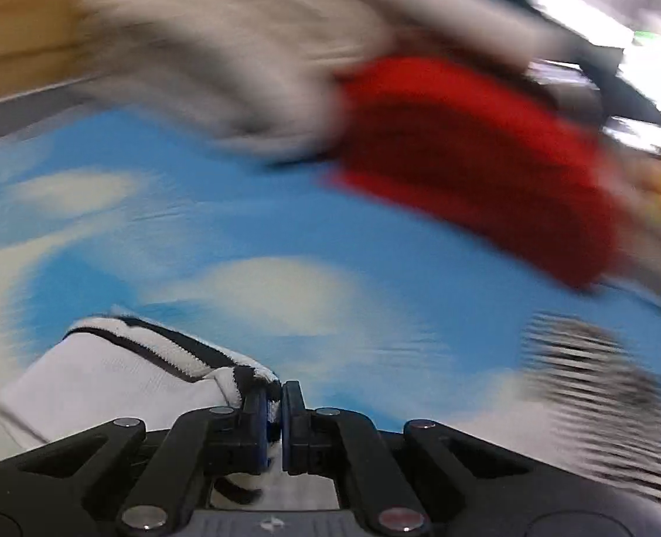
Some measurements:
* **Euclidean distance the spot at pixel <230, 88> to the spot at pixel <363, 349> (inches):** 20
* **Euclidean distance the spot at pixel <373, 162> to the spot at pixel <418, 301> (inches):** 12
* **Euclidean distance the spot at pixel <62, 189> to the spot at pixel <497, 435> (inches):** 24
* **the spot at pixel <497, 435> distance to camera (inches):** 15
* **the spot at pixel <230, 88> camera depth (inches):** 28
